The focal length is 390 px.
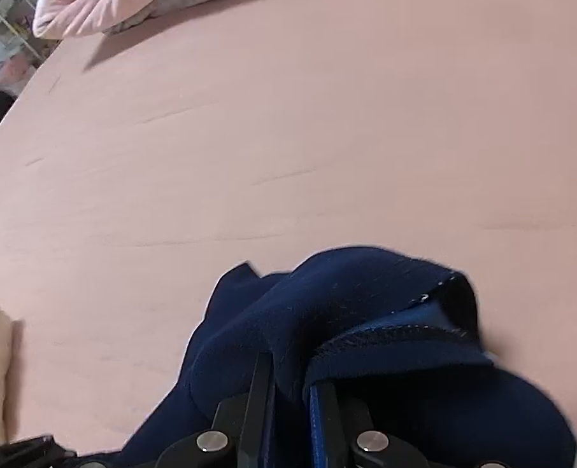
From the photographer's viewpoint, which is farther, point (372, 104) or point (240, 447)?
point (372, 104)

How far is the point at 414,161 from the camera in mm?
317

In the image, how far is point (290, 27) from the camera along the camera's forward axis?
0.52 m

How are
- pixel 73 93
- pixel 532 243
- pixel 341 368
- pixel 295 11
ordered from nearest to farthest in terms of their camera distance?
pixel 341 368 < pixel 532 243 < pixel 295 11 < pixel 73 93

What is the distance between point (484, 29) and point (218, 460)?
48.7 centimetres

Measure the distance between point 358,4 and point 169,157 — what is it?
34.6 centimetres

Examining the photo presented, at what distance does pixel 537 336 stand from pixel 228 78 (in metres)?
0.48

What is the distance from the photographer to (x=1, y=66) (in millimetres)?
1872

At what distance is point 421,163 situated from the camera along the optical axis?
0.31 metres

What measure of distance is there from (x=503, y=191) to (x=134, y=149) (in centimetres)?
45.9

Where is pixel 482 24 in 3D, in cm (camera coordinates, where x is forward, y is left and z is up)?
(37.9, -23.1, 25.7)

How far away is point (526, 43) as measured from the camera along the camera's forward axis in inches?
13.34

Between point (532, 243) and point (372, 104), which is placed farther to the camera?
point (372, 104)

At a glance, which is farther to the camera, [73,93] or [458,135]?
[73,93]

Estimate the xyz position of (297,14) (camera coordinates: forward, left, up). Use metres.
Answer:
(0.539, -0.013, 0.343)

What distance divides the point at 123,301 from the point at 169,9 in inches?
28.44

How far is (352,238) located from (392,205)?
0.140 feet

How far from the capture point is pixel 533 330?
213 mm

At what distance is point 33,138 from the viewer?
0.76 metres

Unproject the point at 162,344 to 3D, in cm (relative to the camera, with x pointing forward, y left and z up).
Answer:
(32.2, 11.1, -9.7)

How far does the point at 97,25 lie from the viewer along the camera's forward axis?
0.69 metres

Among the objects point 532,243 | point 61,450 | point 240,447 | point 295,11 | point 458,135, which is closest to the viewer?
point 240,447

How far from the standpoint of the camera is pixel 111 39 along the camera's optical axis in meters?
0.89
